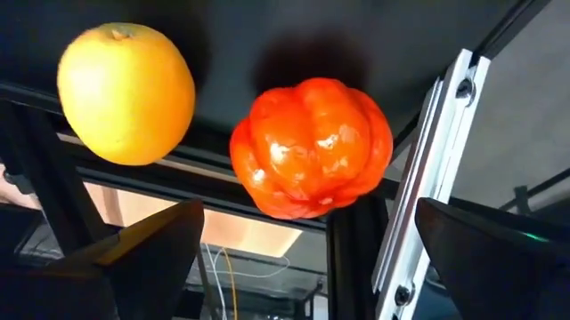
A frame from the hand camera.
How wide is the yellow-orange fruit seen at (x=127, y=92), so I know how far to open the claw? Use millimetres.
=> 61 mm
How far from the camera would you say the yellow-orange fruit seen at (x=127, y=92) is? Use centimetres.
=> 12.3 cm
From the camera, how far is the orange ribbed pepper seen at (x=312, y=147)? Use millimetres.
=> 127 mm
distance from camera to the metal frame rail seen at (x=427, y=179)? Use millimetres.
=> 143 mm
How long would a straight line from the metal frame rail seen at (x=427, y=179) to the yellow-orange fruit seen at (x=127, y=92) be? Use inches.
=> 5.7 in
